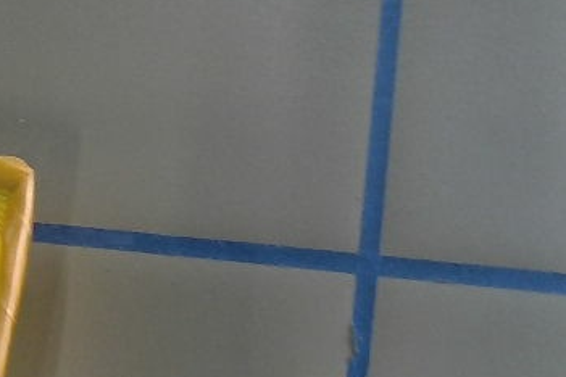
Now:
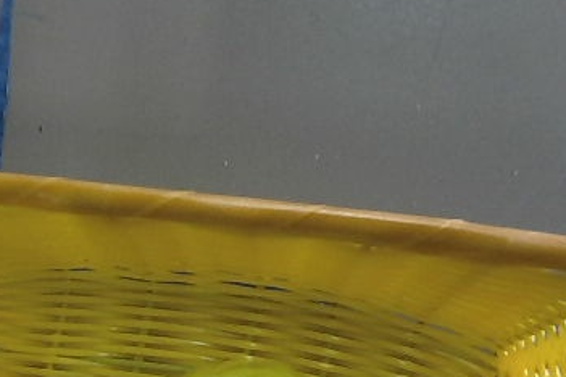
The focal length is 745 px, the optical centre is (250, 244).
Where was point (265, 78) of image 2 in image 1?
out of view
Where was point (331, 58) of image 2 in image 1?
out of view
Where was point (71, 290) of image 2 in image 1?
out of view
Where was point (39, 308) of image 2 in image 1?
out of view
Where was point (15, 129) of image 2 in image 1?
out of view
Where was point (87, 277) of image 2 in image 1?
out of view
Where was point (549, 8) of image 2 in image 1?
out of view
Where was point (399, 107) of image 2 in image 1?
out of view
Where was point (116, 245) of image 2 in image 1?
out of view
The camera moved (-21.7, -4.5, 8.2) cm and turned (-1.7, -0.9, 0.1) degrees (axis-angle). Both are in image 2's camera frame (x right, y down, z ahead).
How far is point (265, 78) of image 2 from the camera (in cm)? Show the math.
In image 1: out of view, so can't triangulate
Estimated depth ~ 31.7 cm
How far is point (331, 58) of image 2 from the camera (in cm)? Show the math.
In image 1: out of view, so can't triangulate
Estimated depth ~ 31.5 cm
